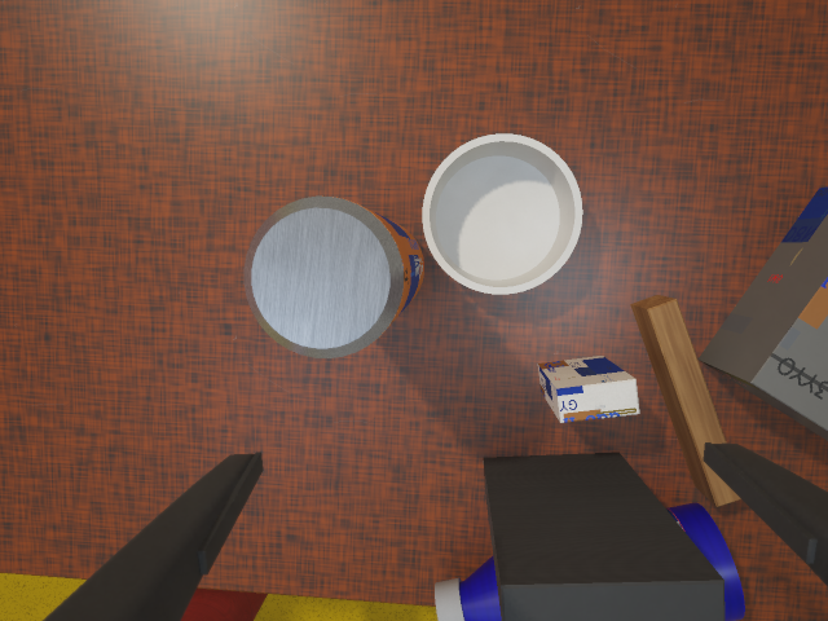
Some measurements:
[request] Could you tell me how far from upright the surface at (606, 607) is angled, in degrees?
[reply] ~90°
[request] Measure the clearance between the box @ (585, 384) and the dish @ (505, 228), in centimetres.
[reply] ~4.4 centimetres
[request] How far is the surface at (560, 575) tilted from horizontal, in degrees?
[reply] ~90°
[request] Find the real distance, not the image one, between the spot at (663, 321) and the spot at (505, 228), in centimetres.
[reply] ~9.2 centimetres
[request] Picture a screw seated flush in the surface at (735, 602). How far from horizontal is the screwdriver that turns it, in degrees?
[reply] ~78°
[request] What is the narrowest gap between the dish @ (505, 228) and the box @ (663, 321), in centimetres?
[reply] ~4.7 centimetres
